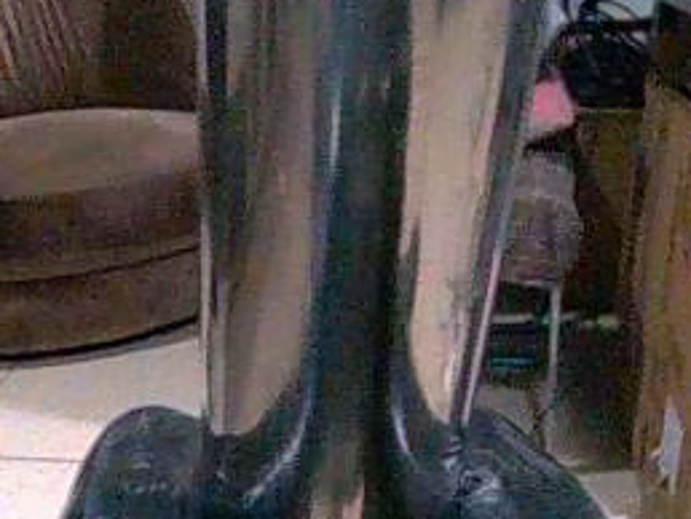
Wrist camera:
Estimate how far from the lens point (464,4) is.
Its depth is about 7.2 cm.
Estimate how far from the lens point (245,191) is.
Its depth is about 7.5 cm.
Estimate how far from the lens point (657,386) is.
Its depth is about 128.9 cm.
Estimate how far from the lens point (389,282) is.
Its depth is about 7.4 cm.
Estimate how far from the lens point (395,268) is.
Its depth is about 7.4 cm.
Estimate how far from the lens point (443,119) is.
Its depth is about 7.4 cm.
